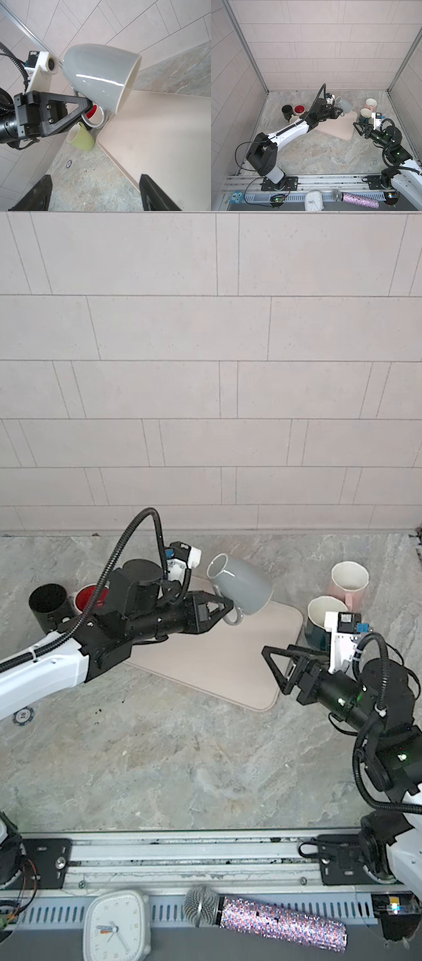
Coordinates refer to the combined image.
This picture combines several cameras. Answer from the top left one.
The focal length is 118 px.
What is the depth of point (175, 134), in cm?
30.2
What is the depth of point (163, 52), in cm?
51.2
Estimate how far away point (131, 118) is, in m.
0.447
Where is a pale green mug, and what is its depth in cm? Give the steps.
Pixel: (81, 140)
Edge pixels: (73, 145), (89, 132)
Size in pixels = sqrt((89 - 73)^2 + (145 - 132)^2) = 21 px
True size ≈ 8.2 cm
Depth = focal length * true size / size in pixels = 118 * 8.2 / 21 = 46.1 cm
